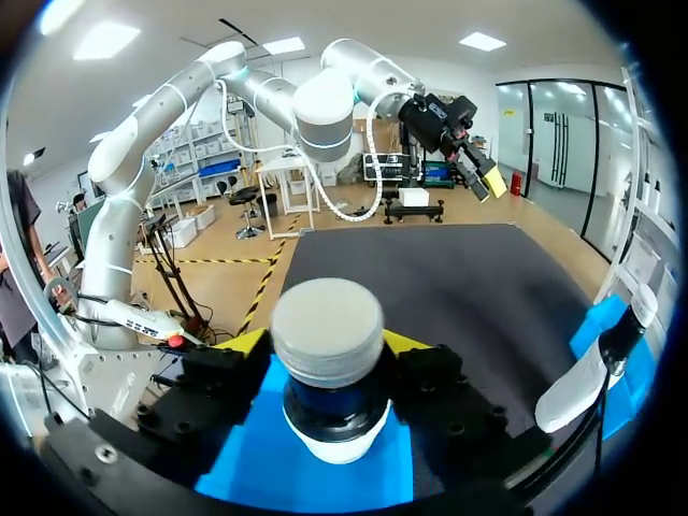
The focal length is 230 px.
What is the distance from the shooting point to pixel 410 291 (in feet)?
1.223

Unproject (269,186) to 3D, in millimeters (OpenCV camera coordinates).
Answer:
(-1135, -1186, 3934)

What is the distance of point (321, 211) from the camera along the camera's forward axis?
2.873 meters

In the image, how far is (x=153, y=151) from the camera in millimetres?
3383

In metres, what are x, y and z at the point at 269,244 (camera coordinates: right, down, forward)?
(-0.609, -0.067, 2.175)

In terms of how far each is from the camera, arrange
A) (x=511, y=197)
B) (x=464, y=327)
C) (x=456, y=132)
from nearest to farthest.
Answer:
(x=456, y=132) < (x=464, y=327) < (x=511, y=197)

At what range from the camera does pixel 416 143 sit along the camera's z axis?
2129 mm

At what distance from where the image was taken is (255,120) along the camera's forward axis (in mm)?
3545

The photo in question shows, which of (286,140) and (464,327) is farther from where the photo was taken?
(286,140)

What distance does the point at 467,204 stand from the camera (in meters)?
2.816

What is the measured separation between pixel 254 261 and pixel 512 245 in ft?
6.101

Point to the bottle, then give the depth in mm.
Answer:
(328,359), 72 mm

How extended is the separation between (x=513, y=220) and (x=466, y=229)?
2.705 metres

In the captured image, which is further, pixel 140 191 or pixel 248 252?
pixel 248 252

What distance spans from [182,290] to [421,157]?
12.707ft

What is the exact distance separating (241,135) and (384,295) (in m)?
4.208

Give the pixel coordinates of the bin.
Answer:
(252, 457)

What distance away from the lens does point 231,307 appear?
4.694 feet

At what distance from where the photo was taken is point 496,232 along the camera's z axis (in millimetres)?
525
